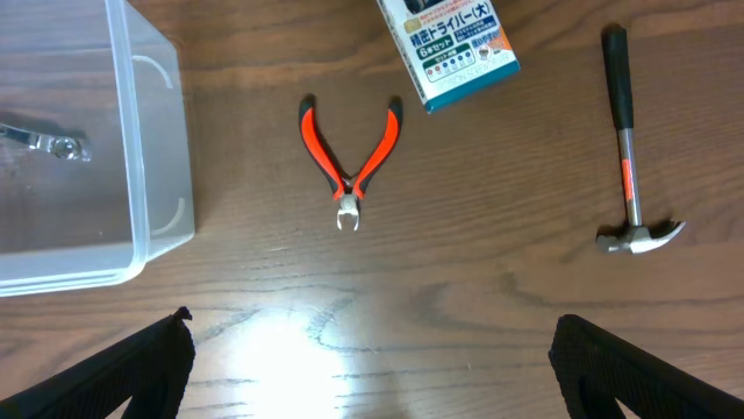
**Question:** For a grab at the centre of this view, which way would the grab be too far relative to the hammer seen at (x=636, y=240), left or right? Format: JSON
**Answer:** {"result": "left"}

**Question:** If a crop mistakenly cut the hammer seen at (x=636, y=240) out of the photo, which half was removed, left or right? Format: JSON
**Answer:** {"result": "right"}

